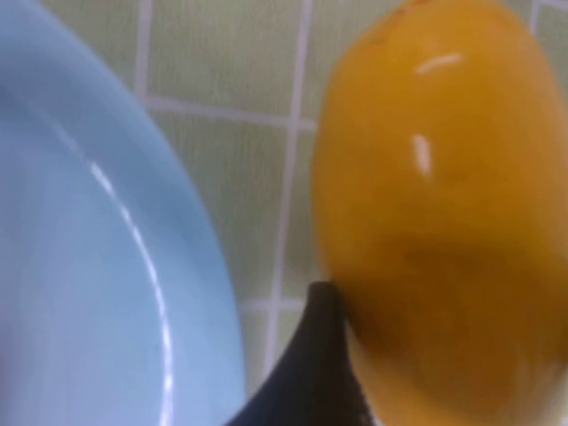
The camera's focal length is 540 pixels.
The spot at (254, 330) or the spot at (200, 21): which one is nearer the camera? The spot at (200, 21).
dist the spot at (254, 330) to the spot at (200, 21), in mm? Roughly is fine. ~82 mm.
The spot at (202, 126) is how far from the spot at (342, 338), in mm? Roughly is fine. ~68 mm.
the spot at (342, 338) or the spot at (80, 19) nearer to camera The spot at (342, 338).
